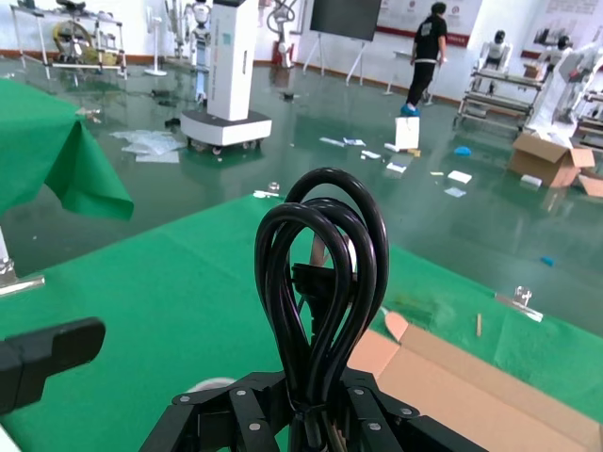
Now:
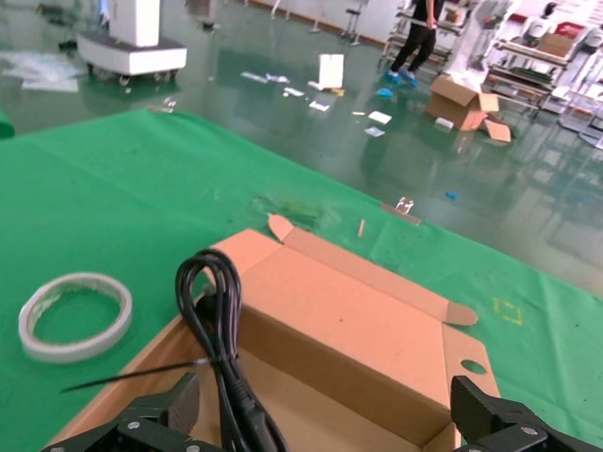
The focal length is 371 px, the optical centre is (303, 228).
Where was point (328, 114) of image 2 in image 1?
[406, 175]
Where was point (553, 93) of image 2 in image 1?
out of view
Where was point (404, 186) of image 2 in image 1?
[488, 247]
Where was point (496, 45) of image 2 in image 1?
[585, 97]
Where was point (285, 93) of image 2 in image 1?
[363, 156]
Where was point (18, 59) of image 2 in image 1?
[133, 137]
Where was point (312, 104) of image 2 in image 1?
[389, 166]
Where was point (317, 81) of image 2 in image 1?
[393, 143]
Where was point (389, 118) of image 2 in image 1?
[470, 177]
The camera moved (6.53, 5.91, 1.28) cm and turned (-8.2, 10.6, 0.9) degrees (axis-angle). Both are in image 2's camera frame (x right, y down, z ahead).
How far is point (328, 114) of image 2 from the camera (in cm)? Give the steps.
Same point in image 1: (406, 175)
Lens distortion: small
Without the rotation = (406, 175) rotated by (8.2, -10.6, -0.9) degrees = (336, 121)
Shift in x = 336 − 328 = 8 px, too small to triangulate
Depth ≈ 351.4 cm
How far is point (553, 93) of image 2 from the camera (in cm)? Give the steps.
Same point in image 1: out of view, so can't triangulate
Depth ≈ 590.8 cm
